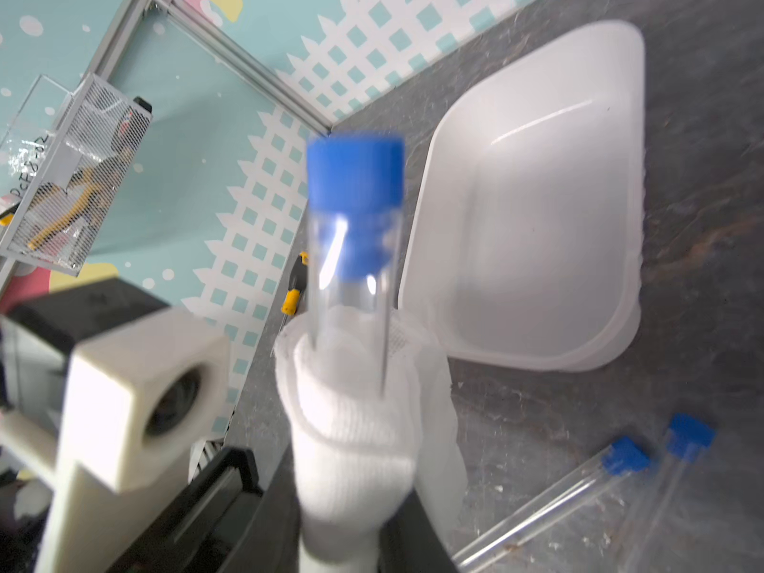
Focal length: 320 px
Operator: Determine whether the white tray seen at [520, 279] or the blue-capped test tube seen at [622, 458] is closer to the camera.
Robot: the blue-capped test tube
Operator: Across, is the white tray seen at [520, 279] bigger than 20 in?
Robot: nope
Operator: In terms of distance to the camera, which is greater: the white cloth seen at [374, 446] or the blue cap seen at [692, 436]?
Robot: the blue cap
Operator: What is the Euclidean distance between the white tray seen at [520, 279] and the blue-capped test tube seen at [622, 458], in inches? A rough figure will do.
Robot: 5 in
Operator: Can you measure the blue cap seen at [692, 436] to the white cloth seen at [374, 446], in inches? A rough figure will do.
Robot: 9 in
